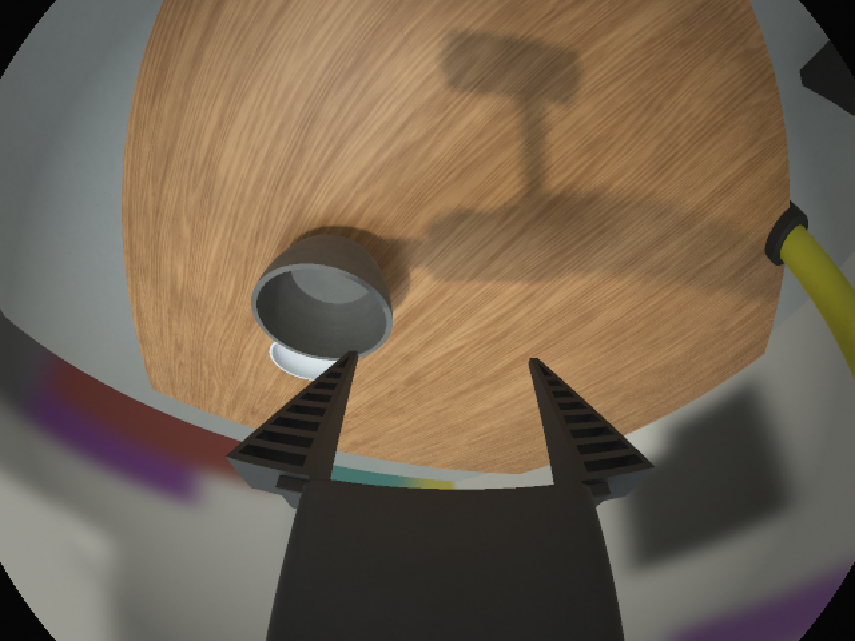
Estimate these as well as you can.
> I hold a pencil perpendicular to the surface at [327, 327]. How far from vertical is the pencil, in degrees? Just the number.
73
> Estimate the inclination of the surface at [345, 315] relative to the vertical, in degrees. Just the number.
22
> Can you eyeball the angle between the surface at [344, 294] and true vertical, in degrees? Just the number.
90
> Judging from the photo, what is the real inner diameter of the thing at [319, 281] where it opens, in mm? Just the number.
99
